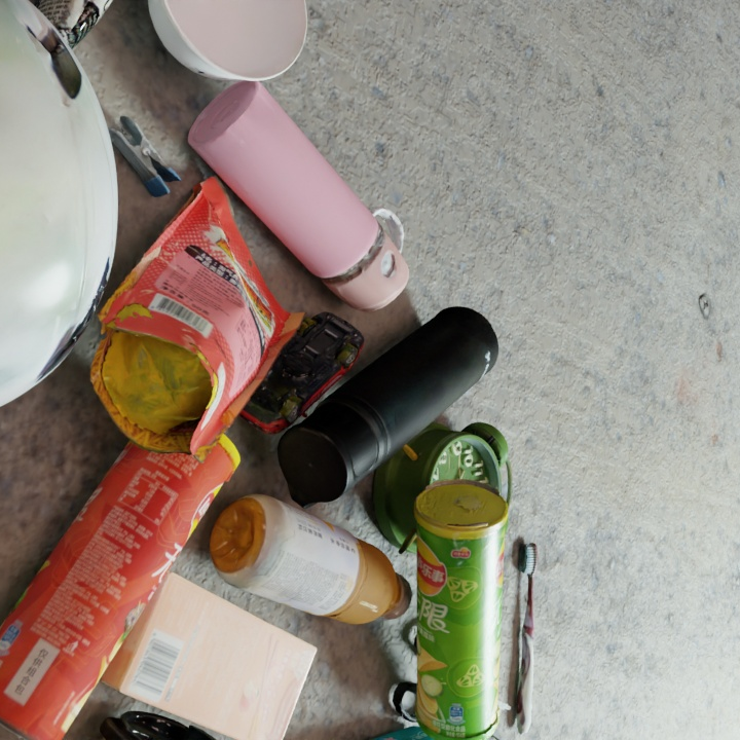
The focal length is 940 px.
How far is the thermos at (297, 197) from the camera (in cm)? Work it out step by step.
Opposite edges: (208, 103), (402, 291)
Actual span across the line of sight ≈ 20.3 cm
Apparent span = √((402 - 208)² + (291 - 103)²) = 270 px
Distance = focal length × actual span / apparent span = 940 × 20.3 / 270 = 70.7 cm
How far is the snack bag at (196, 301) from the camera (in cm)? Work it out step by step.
Opposite edges: (215, 178), (151, 450)
Actual span across the line of sight ≈ 18.3 cm
Apparent span = √((215 - 151)² + (450 - 178)²) = 279 px
Distance = focal length × actual span / apparent span = 940 × 18.3 / 279 = 61.7 cm
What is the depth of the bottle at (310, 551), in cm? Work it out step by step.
Opposite edges: (213, 526), (409, 604)
Actual span across the line of sight ≈ 15.9 cm
Apparent span = √((409 - 213)² + (604 - 526)²) = 211 px
Distance = focal length × actual span / apparent span = 940 × 15.9 / 211 = 70.8 cm
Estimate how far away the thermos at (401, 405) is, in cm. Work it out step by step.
Opposite edges: (287, 487), (489, 321)
Actual span across the line of sight ≈ 20.6 cm
Apparent span = √((489 - 287)² + (487 - 321)²) = 261 px
Distance = focal length × actual span / apparent span = 940 × 20.6 / 261 = 74.2 cm
